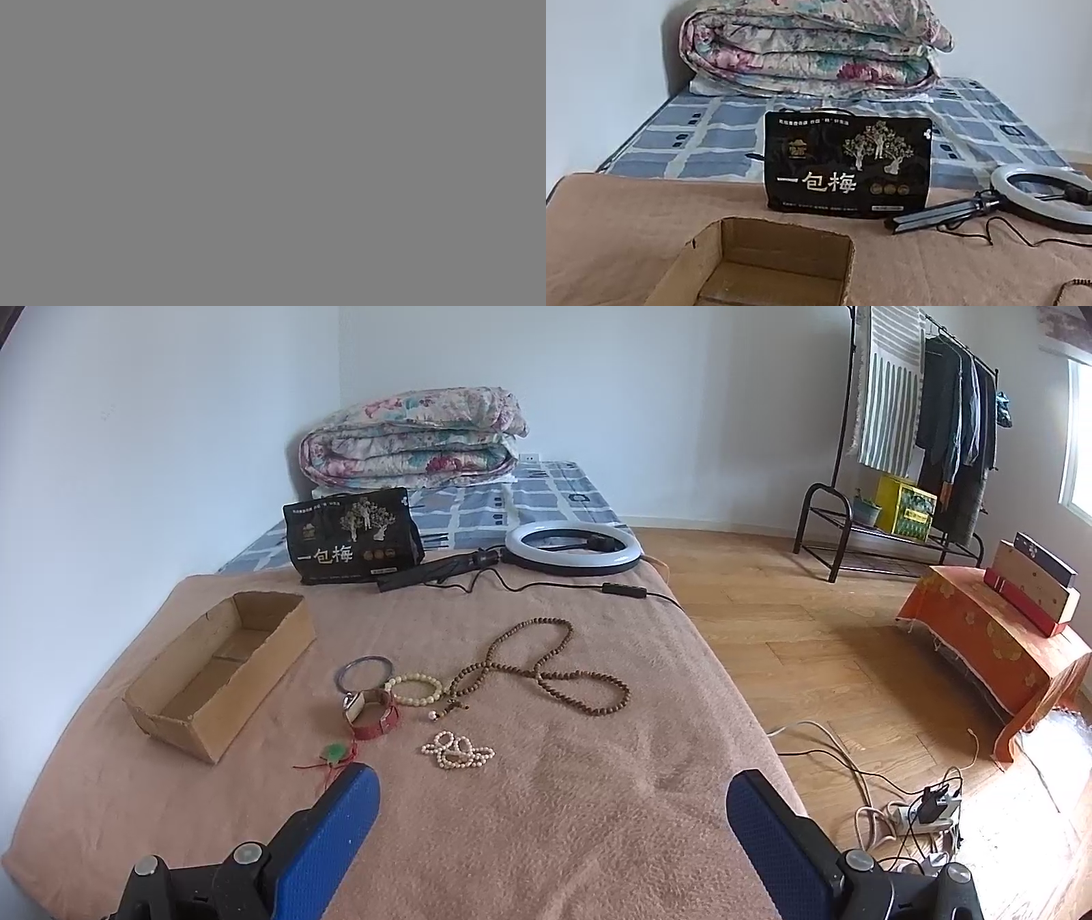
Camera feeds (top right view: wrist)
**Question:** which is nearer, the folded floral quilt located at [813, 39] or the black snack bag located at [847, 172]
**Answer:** the black snack bag

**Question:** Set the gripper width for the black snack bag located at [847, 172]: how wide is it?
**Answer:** about 149 mm

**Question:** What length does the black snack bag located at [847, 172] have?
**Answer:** about 239 mm

